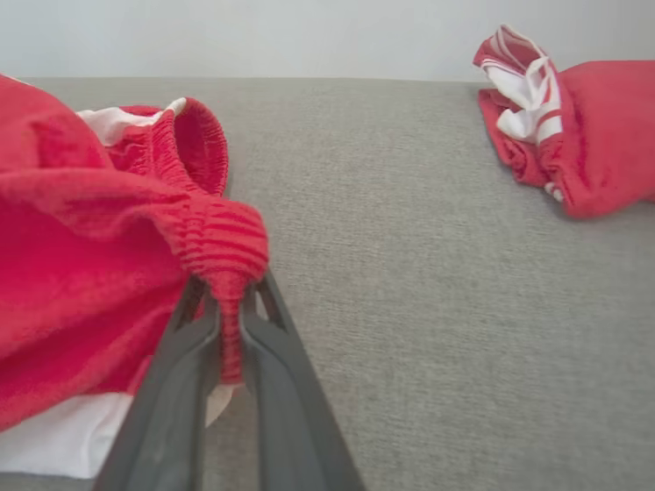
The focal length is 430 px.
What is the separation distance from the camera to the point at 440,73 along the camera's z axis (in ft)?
1.79

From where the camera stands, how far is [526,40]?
0.34 m

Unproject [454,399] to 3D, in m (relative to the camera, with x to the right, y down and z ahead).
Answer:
(0.044, 0.054, 0.158)

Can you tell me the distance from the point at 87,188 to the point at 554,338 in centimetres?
17.9

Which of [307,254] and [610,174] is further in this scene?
[610,174]

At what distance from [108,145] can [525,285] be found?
202mm

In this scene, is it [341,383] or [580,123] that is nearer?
[341,383]

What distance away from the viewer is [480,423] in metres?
0.15

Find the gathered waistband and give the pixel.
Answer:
[224, 243]

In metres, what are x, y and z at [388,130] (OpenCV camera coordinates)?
(0.039, -0.077, 0.300)

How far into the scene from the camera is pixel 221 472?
0.13 meters

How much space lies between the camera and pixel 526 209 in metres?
0.24

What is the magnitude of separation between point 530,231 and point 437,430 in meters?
0.12

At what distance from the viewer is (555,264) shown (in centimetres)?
21.0

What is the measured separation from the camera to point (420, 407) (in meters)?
0.15

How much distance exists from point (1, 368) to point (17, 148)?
96 mm

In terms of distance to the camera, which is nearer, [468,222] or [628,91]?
[468,222]

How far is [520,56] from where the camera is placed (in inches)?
13.53
